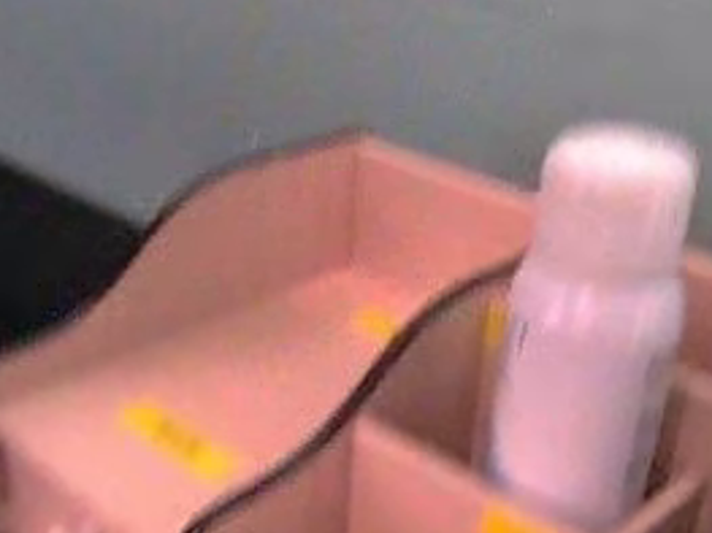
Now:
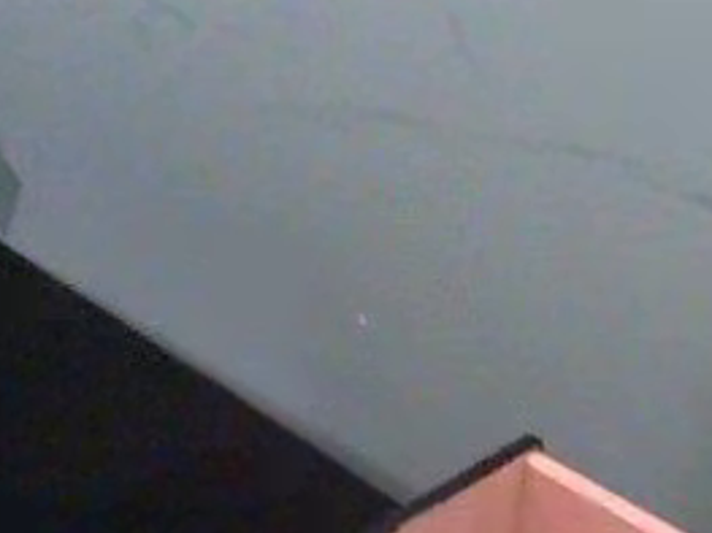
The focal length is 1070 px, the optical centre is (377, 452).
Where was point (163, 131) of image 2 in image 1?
[95, 7]
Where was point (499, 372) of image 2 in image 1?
hidden
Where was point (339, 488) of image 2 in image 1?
hidden
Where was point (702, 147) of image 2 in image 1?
out of view
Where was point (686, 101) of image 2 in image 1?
out of view
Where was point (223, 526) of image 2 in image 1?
hidden
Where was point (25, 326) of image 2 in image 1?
out of view
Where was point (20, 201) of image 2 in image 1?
out of view
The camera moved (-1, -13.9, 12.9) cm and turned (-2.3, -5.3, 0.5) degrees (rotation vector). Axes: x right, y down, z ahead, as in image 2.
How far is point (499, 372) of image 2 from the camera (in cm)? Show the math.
Same point in image 1: hidden, so can't triangulate
Depth ≈ 41.5 cm
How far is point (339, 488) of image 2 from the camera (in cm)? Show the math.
Same point in image 1: hidden, so can't triangulate
Depth ≈ 49.9 cm
